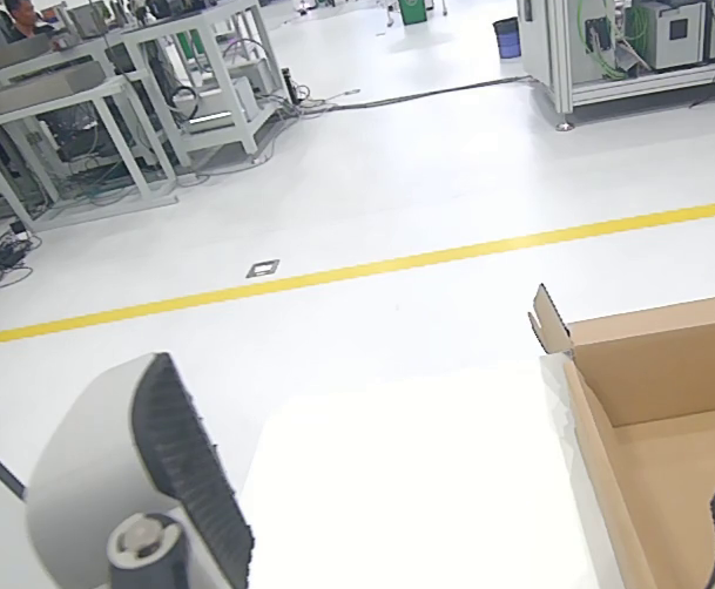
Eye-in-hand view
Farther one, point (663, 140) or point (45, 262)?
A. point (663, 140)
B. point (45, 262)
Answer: B
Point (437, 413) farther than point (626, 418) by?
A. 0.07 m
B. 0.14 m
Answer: A
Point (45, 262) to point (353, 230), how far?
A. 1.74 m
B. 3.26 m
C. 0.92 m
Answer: A
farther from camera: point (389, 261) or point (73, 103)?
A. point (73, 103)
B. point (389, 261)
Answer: A
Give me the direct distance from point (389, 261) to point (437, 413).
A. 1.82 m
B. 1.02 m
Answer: A
